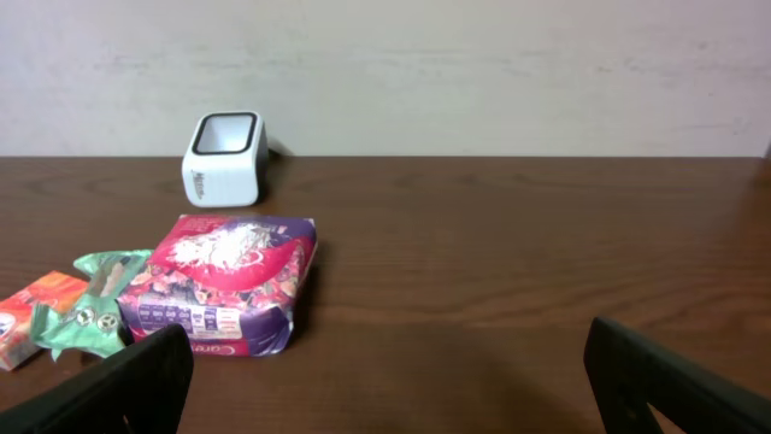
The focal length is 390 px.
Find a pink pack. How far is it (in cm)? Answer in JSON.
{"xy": [218, 281], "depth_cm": 27.8}
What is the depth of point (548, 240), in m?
0.409
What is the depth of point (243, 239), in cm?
31.2
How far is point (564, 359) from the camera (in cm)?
28.2
